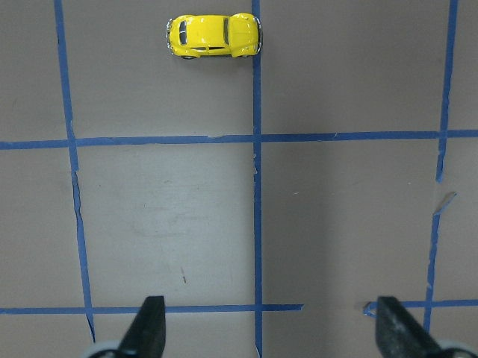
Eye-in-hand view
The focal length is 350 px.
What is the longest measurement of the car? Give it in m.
0.113 m.
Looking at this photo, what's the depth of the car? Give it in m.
0.399 m.
